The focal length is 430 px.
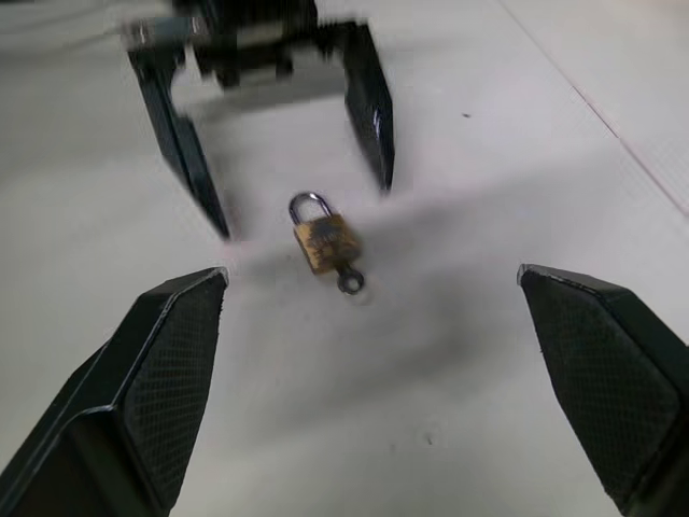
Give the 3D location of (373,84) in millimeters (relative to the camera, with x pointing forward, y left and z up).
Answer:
(189, -15, 77)

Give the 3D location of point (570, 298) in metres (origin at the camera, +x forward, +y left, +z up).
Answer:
(0.082, -0.044, -0.008)

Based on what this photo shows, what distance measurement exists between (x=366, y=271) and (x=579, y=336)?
0.117 meters

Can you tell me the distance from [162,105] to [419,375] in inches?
5.67

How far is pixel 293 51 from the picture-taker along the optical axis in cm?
19.1

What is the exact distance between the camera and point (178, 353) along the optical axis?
73 millimetres

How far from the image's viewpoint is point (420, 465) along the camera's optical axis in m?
0.142

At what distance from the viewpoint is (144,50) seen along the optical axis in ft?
0.527

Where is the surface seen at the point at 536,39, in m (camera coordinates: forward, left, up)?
(0.297, -0.139, 0.154)

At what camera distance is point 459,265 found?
0.639ft

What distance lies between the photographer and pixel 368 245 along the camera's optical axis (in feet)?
0.648

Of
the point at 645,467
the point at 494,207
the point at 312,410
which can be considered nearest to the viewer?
the point at 645,467

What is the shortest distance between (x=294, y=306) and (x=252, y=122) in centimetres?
10.4

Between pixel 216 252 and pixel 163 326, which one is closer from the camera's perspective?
pixel 163 326

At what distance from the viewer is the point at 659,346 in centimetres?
6.3

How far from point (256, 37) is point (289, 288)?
4.12 inches

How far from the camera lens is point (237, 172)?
207 mm

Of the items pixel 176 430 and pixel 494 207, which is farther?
pixel 494 207

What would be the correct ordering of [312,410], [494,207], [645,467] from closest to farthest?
1. [645,467]
2. [312,410]
3. [494,207]

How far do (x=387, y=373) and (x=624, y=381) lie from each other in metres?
0.106

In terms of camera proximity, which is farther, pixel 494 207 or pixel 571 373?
pixel 494 207

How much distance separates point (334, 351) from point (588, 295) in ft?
0.356

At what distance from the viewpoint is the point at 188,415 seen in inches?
3.05
